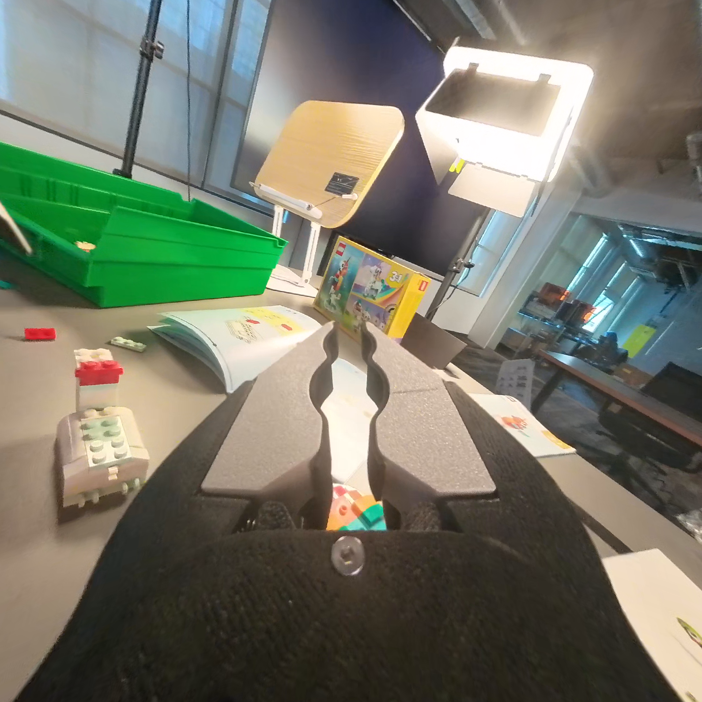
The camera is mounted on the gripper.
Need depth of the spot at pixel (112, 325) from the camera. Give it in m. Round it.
0.3 m
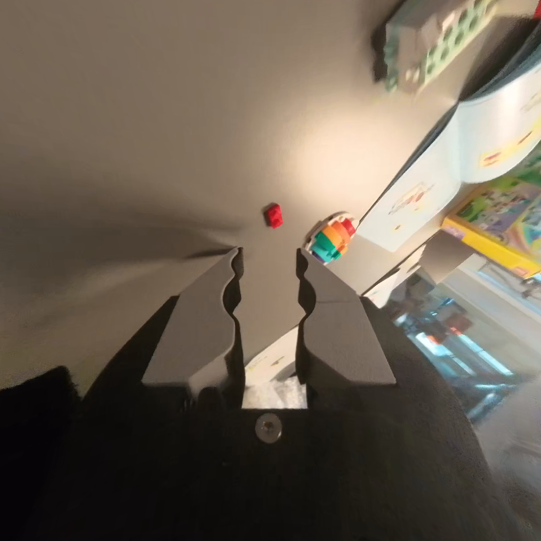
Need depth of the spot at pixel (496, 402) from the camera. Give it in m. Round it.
4.0 m
